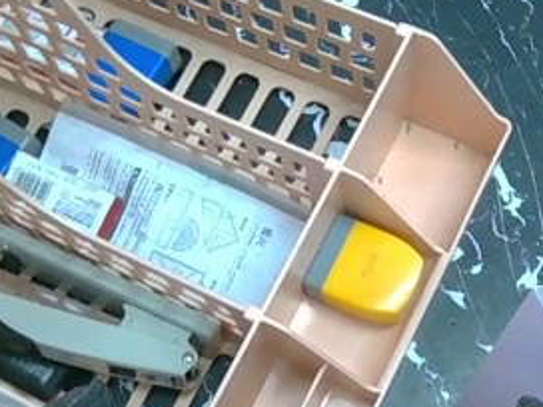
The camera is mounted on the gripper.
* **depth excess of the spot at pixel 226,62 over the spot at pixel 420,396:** 8.9 cm.
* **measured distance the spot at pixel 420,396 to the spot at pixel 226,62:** 23.4 cm.
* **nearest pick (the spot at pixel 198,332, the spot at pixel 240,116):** The spot at pixel 198,332.
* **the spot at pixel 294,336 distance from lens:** 34.5 cm.
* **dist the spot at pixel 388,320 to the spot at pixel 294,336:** 6.4 cm.
